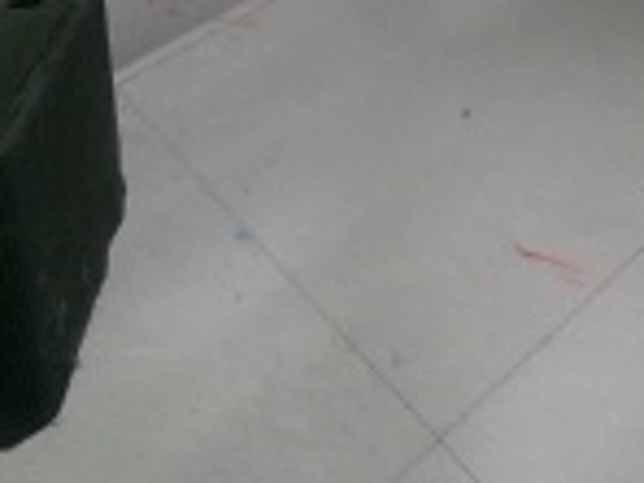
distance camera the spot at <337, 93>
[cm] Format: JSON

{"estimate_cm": 19.3}

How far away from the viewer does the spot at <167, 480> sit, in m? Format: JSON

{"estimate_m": 0.150}

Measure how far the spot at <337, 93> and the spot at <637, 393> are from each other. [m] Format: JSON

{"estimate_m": 0.081}

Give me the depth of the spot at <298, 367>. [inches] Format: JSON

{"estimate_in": 6.4}

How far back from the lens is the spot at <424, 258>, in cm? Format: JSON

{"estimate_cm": 17.5}

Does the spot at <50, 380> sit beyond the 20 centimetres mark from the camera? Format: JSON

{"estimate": false}

